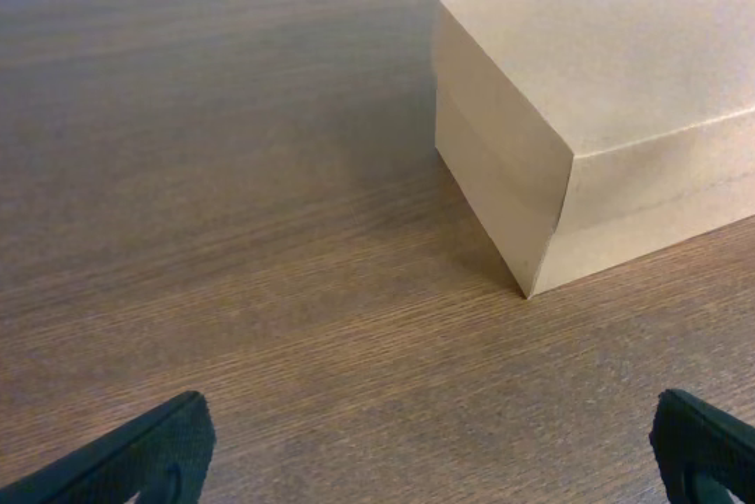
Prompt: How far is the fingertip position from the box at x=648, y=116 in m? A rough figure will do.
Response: Around 0.14 m to the box.

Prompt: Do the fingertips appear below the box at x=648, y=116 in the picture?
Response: Yes.

